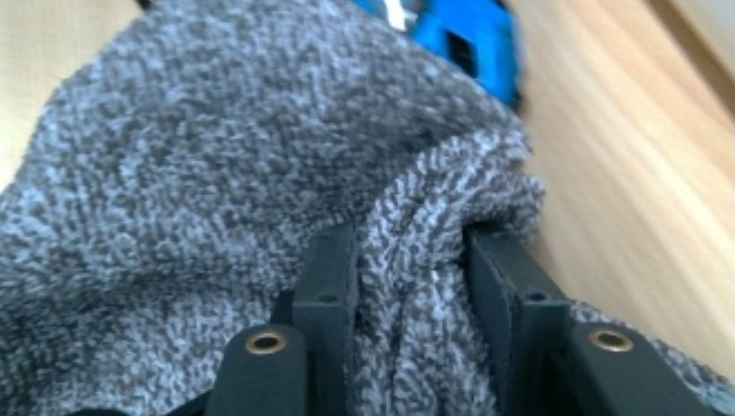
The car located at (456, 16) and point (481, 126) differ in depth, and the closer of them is point (481, 126).
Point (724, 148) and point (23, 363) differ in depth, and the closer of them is point (23, 363).
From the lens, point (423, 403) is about 7.9 centimetres away.
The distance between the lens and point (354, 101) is 9.2 centimetres.
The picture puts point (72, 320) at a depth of 9.2 centimetres.
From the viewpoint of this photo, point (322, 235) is 9.5 centimetres away.
